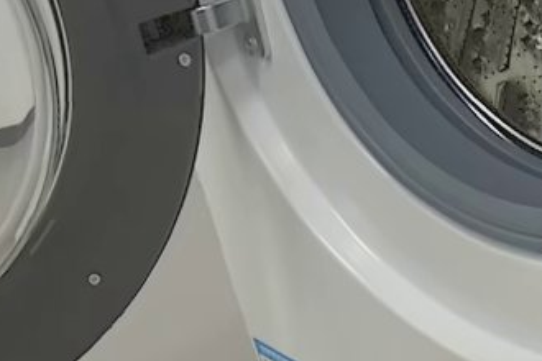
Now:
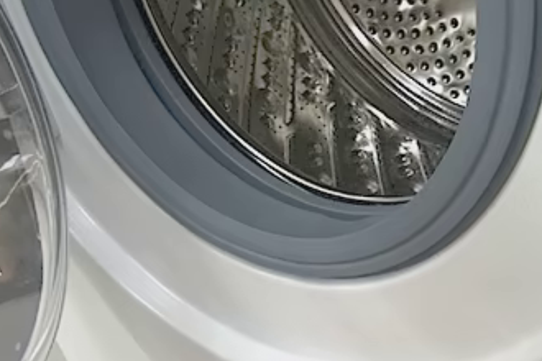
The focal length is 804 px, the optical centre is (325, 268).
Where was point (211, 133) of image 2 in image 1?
[428, 71]
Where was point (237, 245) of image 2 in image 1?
[442, 200]
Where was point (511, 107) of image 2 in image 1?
out of view
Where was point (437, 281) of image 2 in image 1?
out of view
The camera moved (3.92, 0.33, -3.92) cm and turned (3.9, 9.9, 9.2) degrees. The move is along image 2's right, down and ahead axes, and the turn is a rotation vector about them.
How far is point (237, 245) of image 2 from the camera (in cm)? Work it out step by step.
Match in image 1: (442, 200)
Lens distortion: small
With the camera's turn undone = (442, 200) rotated by (-3.9, -9.9, -9.2) degrees = (295, 249)
Shift in x = 295 − 237 = 58 px
Pixels from centre = 295 − 325 = -30 px
Depth = (focal length × move right − pixels from centre × move ahead) ÷ shift = (804 × 3.92 − (-30) × (-3.92)) ÷ 58 = (3151.68 − 117.6) ÷ 58 = 3034.08 ÷ 58 = 52.3 cm
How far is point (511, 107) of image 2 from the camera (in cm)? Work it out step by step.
Match in image 1: out of view, so can't triangulate
Depth ≈ 36.0 cm
